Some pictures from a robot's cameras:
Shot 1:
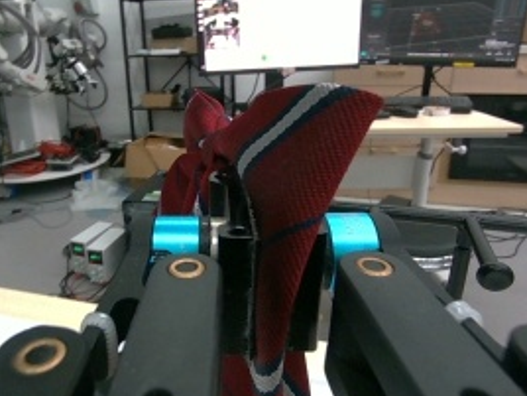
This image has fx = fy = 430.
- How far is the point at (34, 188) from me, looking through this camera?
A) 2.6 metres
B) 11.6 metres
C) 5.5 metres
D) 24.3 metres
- A)
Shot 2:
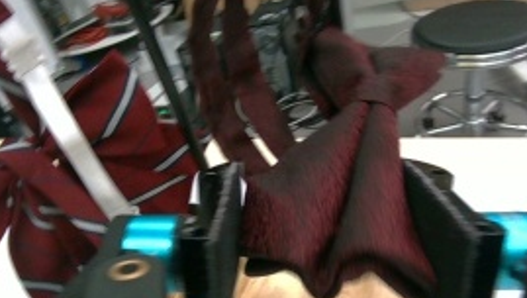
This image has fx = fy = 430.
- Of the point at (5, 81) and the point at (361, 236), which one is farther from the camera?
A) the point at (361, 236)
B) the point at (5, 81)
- B)
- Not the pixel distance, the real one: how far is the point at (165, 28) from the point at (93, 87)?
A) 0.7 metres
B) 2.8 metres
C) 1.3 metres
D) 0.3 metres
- B)
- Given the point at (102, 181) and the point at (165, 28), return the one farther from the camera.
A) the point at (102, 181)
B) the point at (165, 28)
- B)
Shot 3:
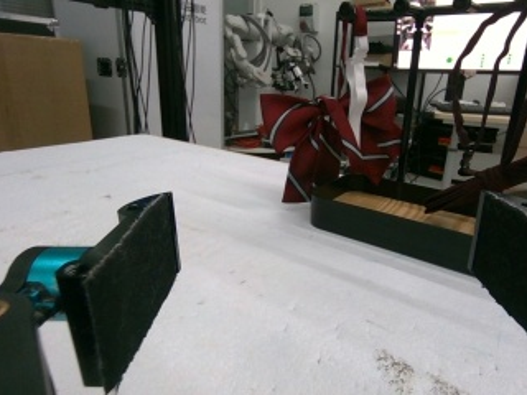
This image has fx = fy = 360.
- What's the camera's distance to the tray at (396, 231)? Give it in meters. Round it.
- 0.3 metres
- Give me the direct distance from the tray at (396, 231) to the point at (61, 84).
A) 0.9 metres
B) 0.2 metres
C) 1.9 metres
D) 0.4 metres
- C)
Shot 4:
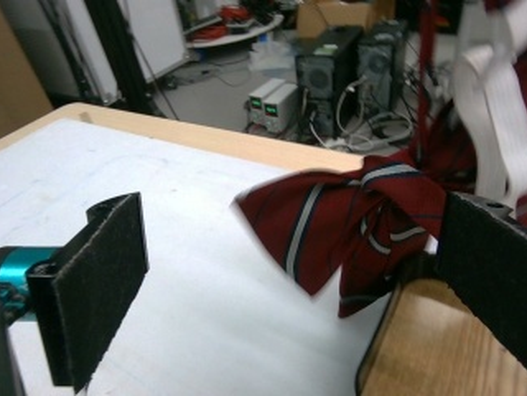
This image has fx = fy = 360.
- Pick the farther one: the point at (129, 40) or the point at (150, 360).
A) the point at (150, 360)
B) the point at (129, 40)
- B)
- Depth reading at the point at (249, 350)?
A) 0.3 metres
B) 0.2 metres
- B)
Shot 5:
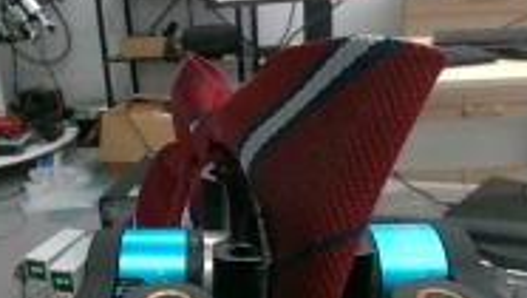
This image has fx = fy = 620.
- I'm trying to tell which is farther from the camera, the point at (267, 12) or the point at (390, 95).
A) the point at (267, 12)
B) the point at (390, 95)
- A)
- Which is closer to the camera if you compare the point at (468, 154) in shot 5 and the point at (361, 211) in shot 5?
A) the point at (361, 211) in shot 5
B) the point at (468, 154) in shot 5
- A)
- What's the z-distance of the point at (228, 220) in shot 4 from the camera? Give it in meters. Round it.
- 0.3 metres
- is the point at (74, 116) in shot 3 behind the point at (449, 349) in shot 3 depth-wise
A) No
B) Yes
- B)
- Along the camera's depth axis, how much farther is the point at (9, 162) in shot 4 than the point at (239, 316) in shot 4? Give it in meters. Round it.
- 0.2 metres
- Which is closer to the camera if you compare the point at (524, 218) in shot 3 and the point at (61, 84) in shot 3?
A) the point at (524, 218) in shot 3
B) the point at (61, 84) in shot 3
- A)
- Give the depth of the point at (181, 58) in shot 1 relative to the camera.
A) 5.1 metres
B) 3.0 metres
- B)
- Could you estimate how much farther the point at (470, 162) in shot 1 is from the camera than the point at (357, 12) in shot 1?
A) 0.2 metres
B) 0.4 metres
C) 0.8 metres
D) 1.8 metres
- C)
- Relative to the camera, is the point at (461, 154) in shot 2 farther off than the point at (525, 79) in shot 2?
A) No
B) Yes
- A)
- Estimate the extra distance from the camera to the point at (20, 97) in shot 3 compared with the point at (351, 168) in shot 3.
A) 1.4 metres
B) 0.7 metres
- A)
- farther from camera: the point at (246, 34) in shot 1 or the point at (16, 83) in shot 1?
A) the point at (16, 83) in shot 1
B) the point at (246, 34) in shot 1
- A)
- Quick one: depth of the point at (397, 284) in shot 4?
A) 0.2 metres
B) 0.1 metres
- A)
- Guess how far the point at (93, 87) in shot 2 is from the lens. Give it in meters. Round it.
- 0.2 metres
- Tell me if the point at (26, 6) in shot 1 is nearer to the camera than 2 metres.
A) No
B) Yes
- A)
